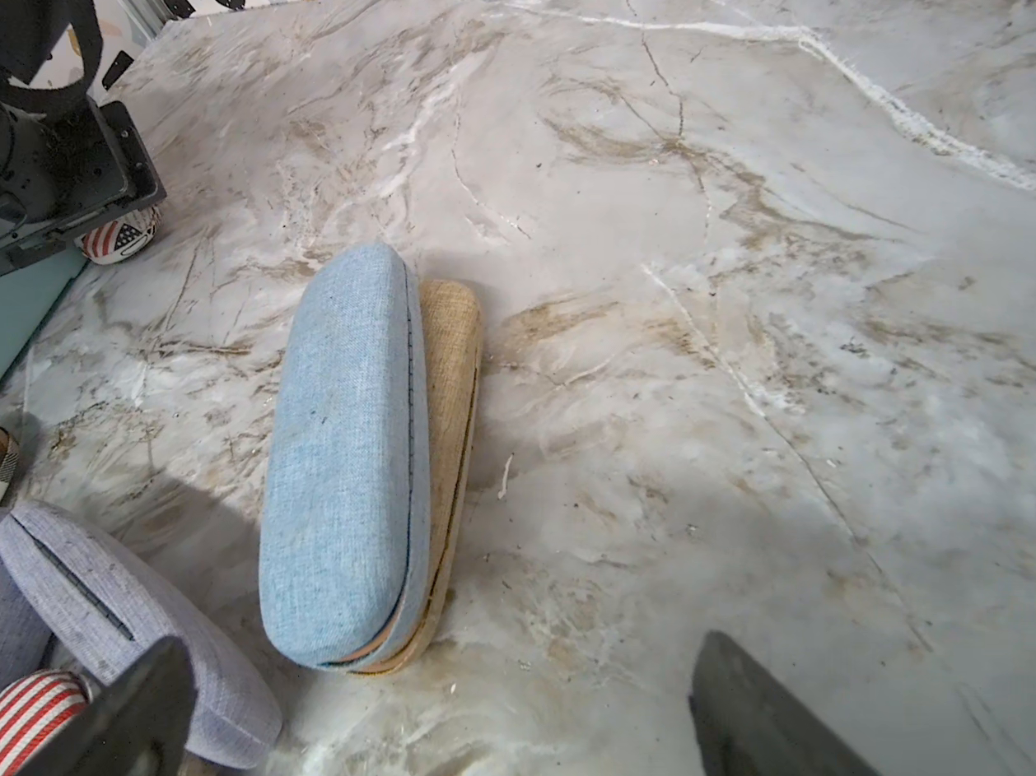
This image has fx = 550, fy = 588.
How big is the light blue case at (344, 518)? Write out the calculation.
Physical span ≈ 15.4 cm
Opposite edges: (344, 252), (344, 667)
Span in pixels = 667 − 252 = 415 px
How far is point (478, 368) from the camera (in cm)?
25.4
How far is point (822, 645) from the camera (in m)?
0.17
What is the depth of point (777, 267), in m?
0.24
